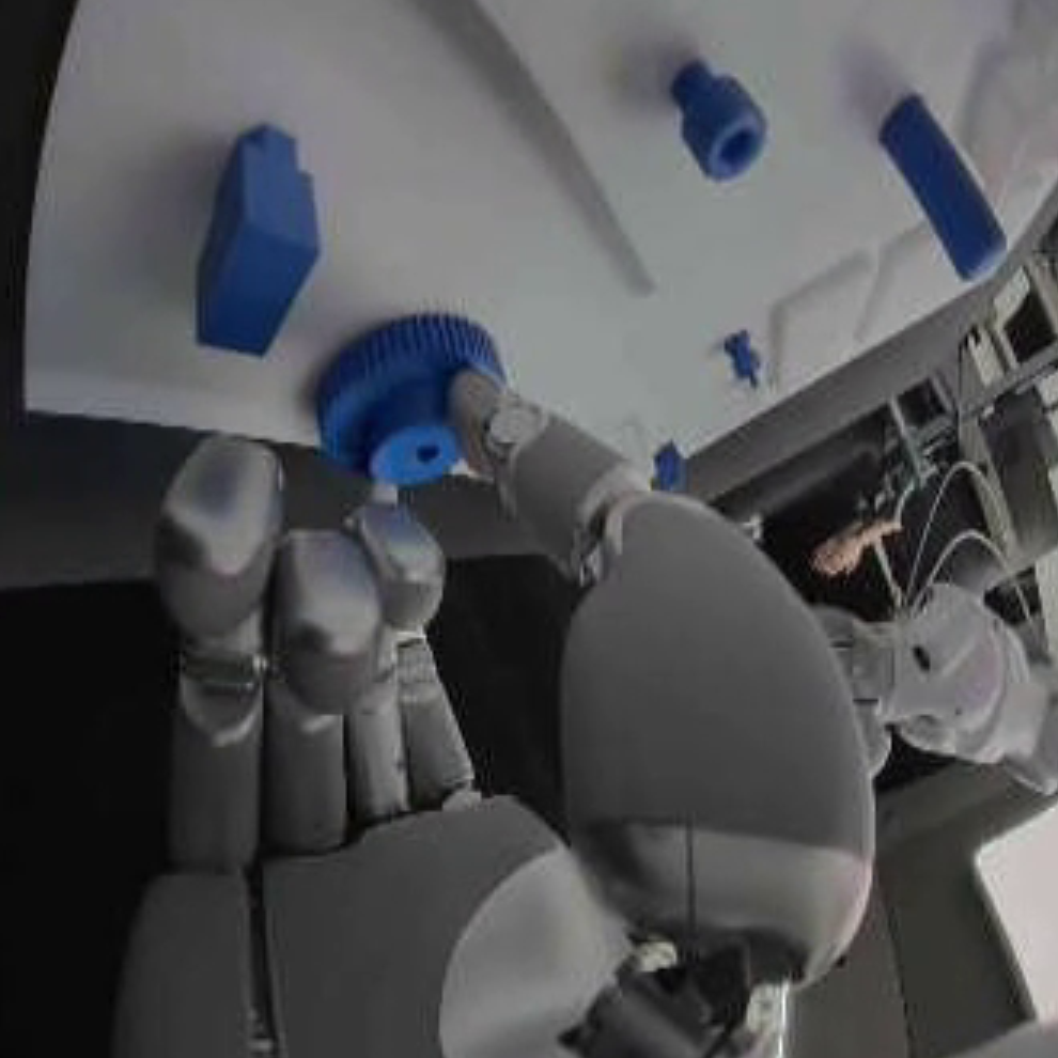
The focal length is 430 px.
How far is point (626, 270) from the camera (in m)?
0.116
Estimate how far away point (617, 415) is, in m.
0.214
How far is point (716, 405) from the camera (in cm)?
24.9
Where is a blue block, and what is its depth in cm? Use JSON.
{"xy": [261, 248], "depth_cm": 4.7}
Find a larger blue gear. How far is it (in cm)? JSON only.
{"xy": [383, 408], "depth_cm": 11.3}
